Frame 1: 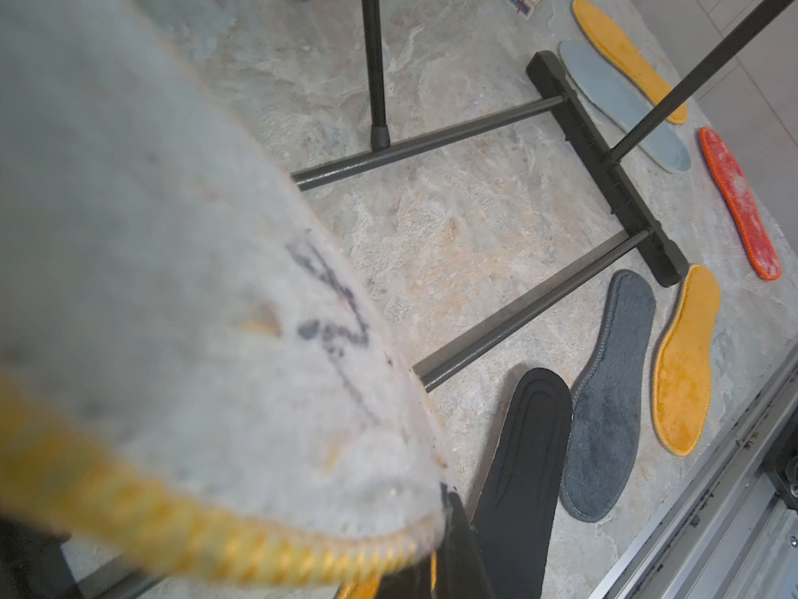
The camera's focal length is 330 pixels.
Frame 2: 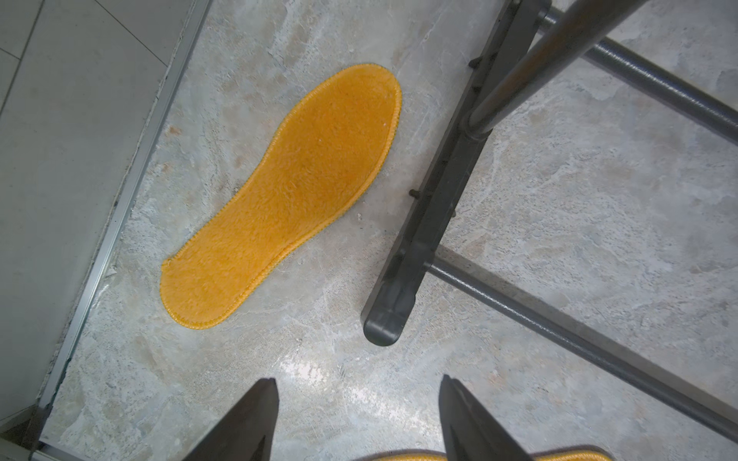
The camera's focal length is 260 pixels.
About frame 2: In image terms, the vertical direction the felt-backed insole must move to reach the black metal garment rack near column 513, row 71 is up.
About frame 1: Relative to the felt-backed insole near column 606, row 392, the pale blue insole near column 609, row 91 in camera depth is farther.
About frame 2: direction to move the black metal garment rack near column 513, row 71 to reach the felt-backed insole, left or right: left
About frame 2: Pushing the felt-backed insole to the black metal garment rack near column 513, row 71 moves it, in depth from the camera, closer
